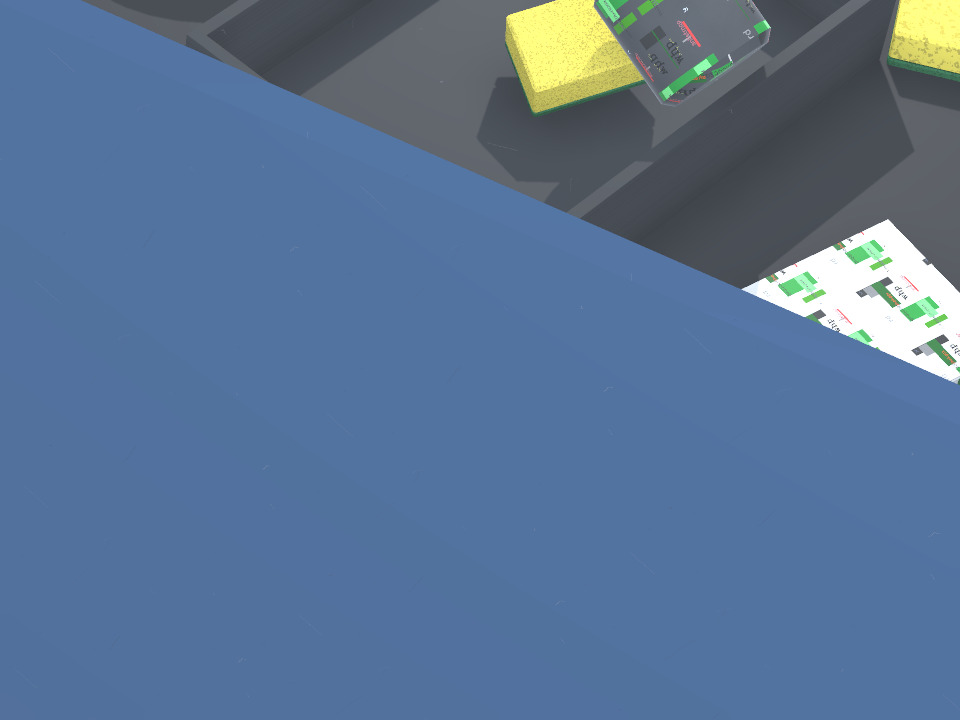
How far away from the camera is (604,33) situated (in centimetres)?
243.8

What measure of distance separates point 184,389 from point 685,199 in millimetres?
694

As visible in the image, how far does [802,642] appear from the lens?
1711 mm

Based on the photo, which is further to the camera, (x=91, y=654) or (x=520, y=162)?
(x=520, y=162)

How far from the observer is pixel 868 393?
158.7 cm

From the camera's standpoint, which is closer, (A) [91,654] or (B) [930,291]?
(A) [91,654]

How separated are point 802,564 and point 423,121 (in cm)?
82.4

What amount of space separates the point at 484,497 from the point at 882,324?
0.67 m

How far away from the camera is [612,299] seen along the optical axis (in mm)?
1617

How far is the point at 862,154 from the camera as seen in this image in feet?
8.13

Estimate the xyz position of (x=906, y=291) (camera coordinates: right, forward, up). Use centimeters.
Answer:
(25.9, 238.7, 4.2)

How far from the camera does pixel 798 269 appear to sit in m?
2.39

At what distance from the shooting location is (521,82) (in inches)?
96.98

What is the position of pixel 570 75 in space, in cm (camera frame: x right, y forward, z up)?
(5.6, 242.7, 17.6)

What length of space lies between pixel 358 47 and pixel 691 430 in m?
0.88

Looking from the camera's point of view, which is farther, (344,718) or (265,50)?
(265,50)

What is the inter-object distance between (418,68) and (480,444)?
0.79 meters

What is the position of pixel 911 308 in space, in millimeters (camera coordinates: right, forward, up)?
(262, 2378, 31)

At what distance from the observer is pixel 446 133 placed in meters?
2.44

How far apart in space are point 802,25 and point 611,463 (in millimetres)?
908

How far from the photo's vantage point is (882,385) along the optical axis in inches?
62.37
